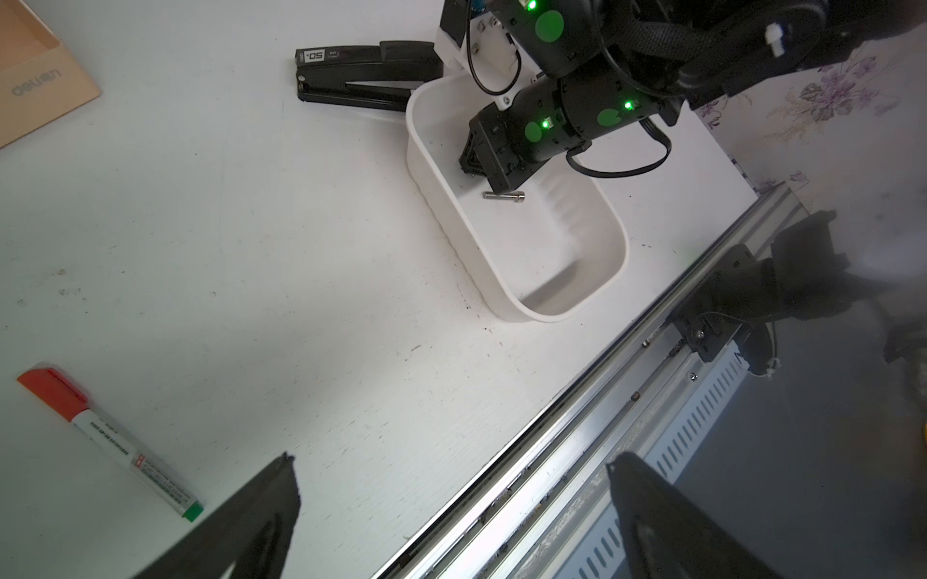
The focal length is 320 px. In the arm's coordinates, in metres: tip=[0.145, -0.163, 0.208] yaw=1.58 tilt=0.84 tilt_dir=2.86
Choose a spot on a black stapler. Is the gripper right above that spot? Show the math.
Black stapler: pixel (361, 75)
Spot straight below the gripper: (385, 426)
Offset right in the picture ≈ -0.049 m
Offset up in the picture ≈ 0.311 m
Picture right, in the arm's axes = (cos(yaw), sin(yaw)) = (cos(1.58), sin(1.58)) = (-0.009, 1.000)
Picture up, in the arm's axes = (-sin(yaw), cos(yaw)) = (-1.000, -0.009)
Move = offset right · picture right + offset up · picture up = -0.049 · (-0.009, 1.000) + 0.311 · (-1.000, -0.009) = (-0.311, -0.052) m
Goal = tip + move = (0.145, -0.163) + (-0.311, -0.052) = (-0.166, -0.215) m
Length of the move = √((-0.311)² + (-0.052)²) = 0.315 m
Lined up (within 0.02 m)? 0.315 ≥ 0.02, so no
